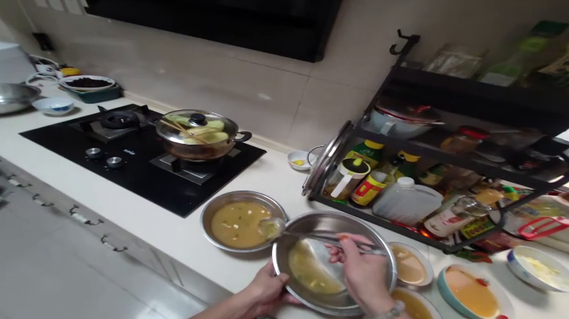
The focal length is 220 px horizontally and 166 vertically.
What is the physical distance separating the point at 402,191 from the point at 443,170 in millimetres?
136

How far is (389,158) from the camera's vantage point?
2.419ft

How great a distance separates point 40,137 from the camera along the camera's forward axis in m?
0.764

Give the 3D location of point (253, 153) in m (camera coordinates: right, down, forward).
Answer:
(-0.124, -0.034, 0.883)

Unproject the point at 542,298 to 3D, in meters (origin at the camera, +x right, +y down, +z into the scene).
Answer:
(0.635, 0.454, 0.618)

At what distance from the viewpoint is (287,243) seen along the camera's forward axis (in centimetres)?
55.4

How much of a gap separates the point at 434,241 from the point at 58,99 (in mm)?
1542

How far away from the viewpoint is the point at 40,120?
800 mm

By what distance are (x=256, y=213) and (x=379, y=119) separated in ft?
1.462

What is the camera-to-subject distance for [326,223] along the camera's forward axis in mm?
546

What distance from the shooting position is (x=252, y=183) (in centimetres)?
75.0

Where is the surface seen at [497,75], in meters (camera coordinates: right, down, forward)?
(0.422, -0.221, 0.470)

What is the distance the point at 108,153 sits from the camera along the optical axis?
0.736 meters

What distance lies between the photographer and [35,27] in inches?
37.53

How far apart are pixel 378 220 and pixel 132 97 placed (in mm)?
1327

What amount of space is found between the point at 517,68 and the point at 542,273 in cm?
66.8

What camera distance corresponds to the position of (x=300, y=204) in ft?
2.360

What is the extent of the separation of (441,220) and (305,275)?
0.394 m
